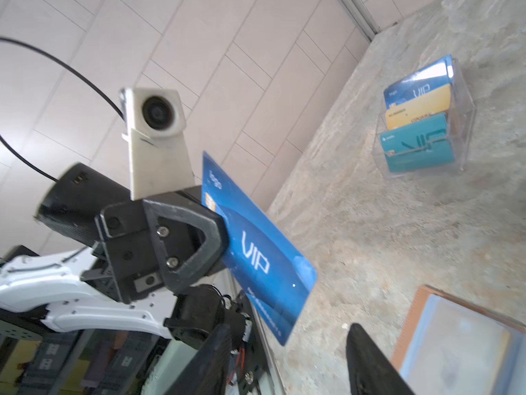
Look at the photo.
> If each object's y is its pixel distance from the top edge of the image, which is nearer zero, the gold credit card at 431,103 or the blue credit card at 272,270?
the gold credit card
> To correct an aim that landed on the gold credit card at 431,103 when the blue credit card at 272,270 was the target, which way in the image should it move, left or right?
left
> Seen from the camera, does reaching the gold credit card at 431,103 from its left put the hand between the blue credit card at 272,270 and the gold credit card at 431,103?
yes
